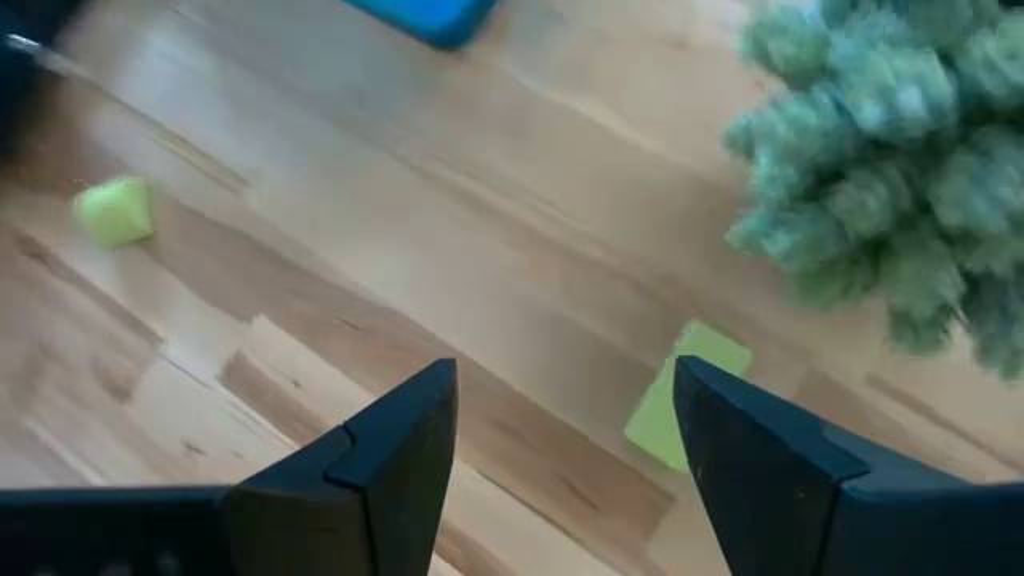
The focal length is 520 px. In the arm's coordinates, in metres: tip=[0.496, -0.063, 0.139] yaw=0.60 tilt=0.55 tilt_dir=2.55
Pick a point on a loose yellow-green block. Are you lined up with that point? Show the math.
Loose yellow-green block: at (656, 420)
Going straight down, the gripper lands at: (612, 369)
Error right in the image ≈ 0.019 m
Error up in the image ≈ -0.022 m
Image right, in the arm's axes = (cos(yaw), sin(yaw)) = (cos(0.60), sin(0.60)) = (0.825, 0.565)
Image up, in the arm's axes = (-sin(yaw), cos(yaw)) = (-0.565, 0.825)
Move = error right × image right + error up × image up = 0.019 × (0.825, 0.565) + (-0.022) × (-0.565, 0.825) = (0.028, -0.007) m
Target = tip + move = (0.496, -0.063) + (0.028, -0.007) = (0.524, -0.070) m
Distance to move = √(0.028² + (-0.007)²) = 0.029 m
Lined up (within 0.02 m)? 0.029 ≥ 0.02, so no
